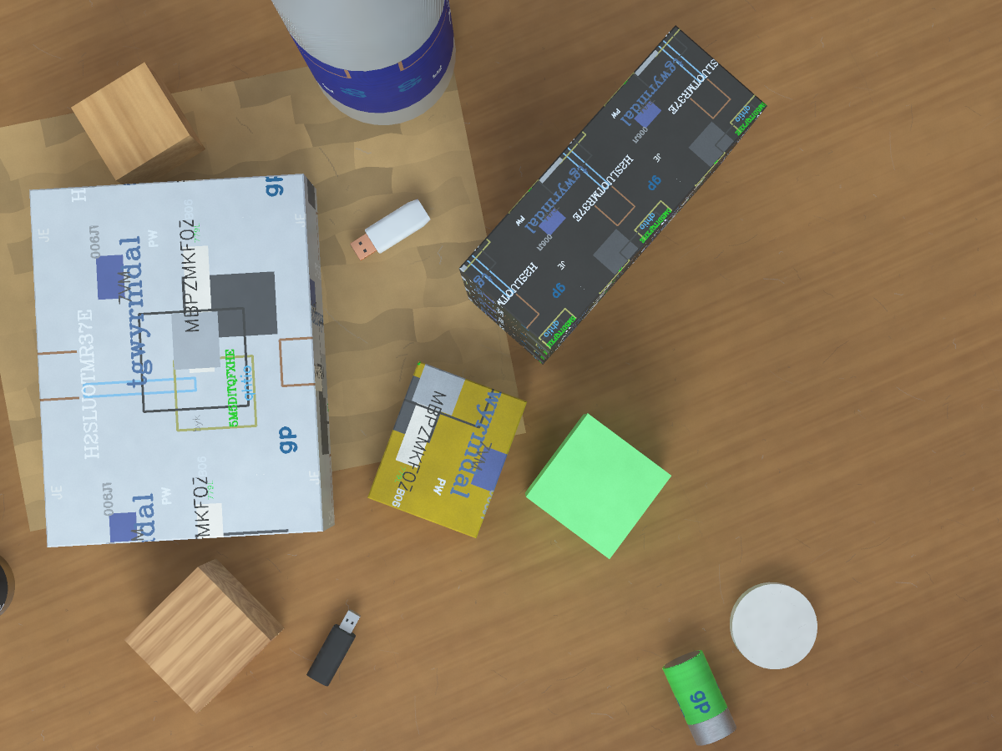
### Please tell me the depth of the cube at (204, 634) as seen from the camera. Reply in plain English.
The depth of the cube at (204, 634) is 95.1 centimetres.

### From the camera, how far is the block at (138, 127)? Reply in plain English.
Measured from the camera, the block at (138, 127) is 96.9 centimetres away.

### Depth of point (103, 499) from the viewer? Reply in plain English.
The depth at point (103, 499) is 94.9 centimetres.

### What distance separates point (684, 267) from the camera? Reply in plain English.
Seen from the camera, point (684, 267) lies at a depth of 101.5 centimetres.

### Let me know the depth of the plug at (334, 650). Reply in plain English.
The depth of the plug at (334, 650) is 99.6 centimetres.

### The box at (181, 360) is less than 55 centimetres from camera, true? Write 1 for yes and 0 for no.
0

